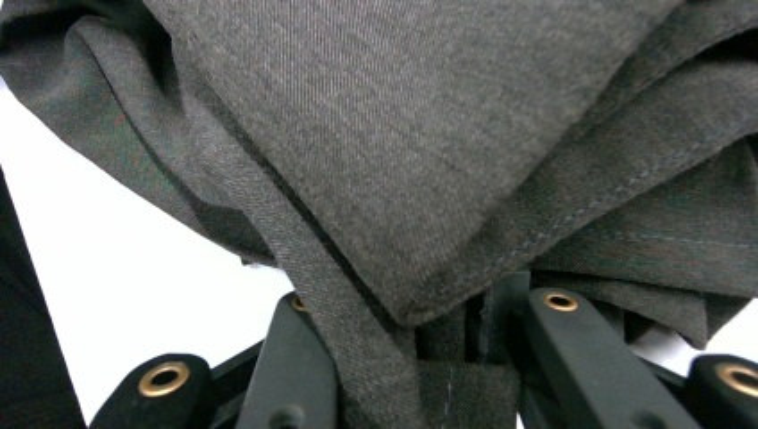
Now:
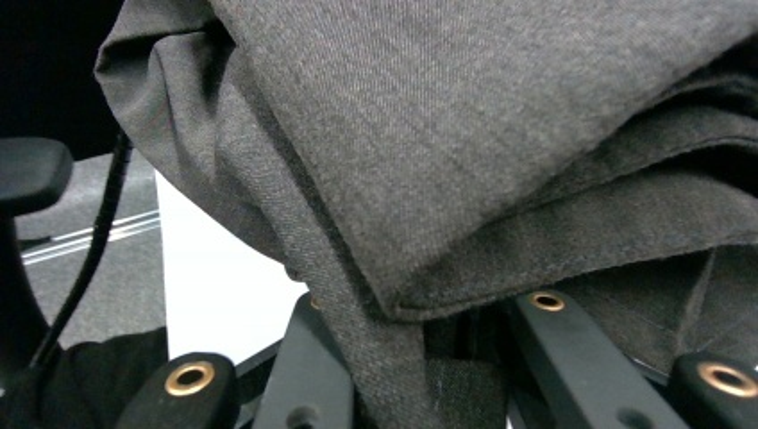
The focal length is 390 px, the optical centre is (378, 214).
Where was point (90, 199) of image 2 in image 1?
out of view
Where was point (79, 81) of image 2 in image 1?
out of view
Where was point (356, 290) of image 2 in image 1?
moved
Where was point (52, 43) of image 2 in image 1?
out of view
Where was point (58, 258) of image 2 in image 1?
out of view
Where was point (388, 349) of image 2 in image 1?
moved
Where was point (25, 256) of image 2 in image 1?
out of view
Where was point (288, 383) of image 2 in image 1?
on the gripper
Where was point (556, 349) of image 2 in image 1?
on the gripper
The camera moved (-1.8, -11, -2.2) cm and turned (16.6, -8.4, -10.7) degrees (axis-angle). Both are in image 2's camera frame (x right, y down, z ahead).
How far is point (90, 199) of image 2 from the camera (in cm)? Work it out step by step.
Match in image 1: out of view, so can't triangulate
Depth by eye ≈ 131.3 cm
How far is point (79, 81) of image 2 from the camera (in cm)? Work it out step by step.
Match in image 1: out of view, so can't triangulate
Depth by eye ≈ 110.6 cm
